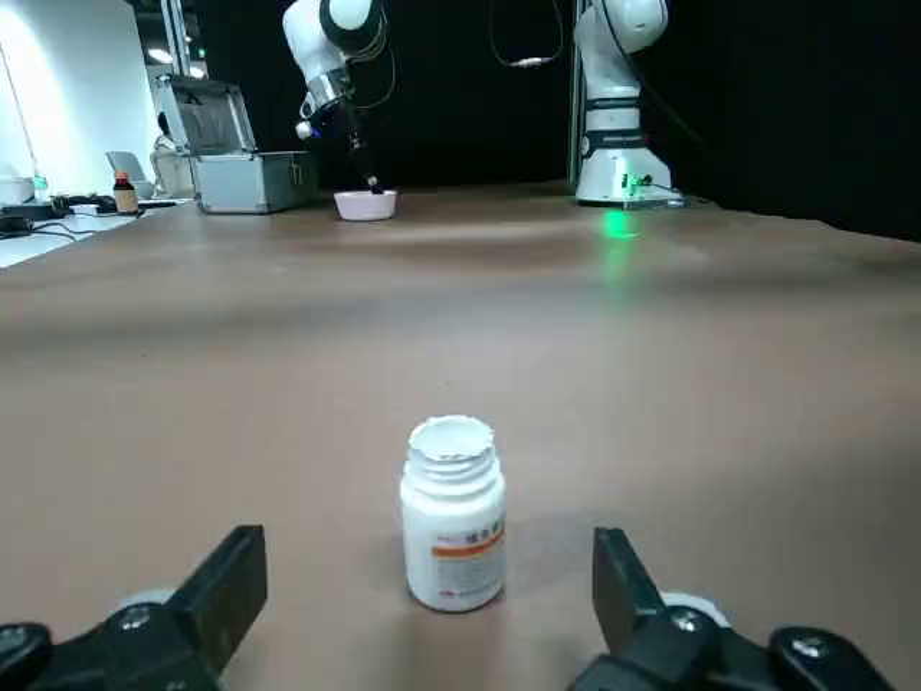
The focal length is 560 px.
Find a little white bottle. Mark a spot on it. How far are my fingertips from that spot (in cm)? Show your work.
Where the fingertips would meet: at (433, 534), depth: about 15.6 cm
Little white bottle: at (455, 513), depth: about 16.5 cm
Forward = object depth - fingertip depth = 16.5 - 15.6 = 0.9 cm
Right of the fingertips: about 0.6 cm
Down from the fingertips: about -0.3 cm
Distance = sqrt(forward^2 + right^2 + down^2) = sqrt(0.9^2 + 0.6^2 + (-0.3)^2) = 1.1 cm
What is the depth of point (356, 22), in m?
0.927
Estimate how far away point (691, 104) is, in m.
1.166
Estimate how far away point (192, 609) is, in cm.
10.6
